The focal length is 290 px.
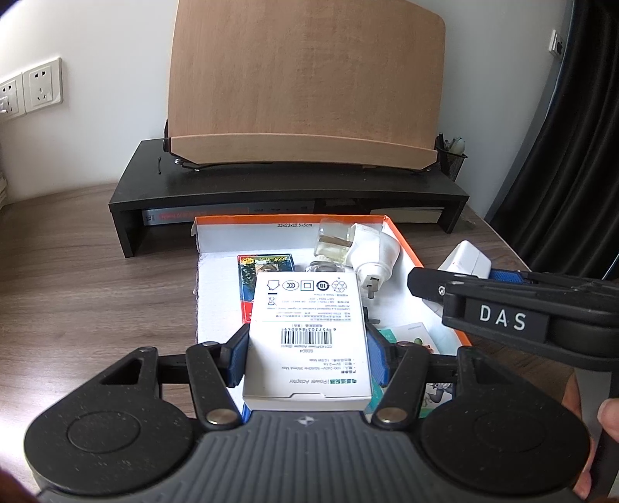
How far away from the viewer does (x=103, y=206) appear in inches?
14.04

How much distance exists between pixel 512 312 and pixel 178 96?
35.5 cm

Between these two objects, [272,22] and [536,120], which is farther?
[536,120]

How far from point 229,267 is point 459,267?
23.2 cm

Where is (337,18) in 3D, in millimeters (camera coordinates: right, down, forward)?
(37, -313, 268)

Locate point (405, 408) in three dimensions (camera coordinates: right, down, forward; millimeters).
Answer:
(24, 36, 62)

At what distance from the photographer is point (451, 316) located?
0.105 metres

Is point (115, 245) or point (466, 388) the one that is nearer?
point (466, 388)

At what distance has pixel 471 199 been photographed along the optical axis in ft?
2.429

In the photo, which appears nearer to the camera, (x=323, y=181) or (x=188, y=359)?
(x=188, y=359)

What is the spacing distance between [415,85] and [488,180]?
0.519 m

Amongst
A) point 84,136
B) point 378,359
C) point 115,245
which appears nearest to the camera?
point 378,359

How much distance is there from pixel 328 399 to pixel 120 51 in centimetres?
50.7

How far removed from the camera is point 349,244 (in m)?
0.313

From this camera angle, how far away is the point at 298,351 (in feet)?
0.412

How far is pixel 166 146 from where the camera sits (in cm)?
27.9

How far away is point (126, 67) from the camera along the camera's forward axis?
0.977ft

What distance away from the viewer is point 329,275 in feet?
0.520

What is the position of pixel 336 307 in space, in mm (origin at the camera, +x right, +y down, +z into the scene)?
(14, 22, 143)

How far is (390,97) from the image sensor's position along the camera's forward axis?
344 mm

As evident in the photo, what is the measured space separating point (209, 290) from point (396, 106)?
34.5cm

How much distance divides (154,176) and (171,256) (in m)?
0.097

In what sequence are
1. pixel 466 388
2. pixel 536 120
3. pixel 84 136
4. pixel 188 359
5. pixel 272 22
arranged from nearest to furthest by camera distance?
pixel 466 388 → pixel 188 359 → pixel 272 22 → pixel 84 136 → pixel 536 120
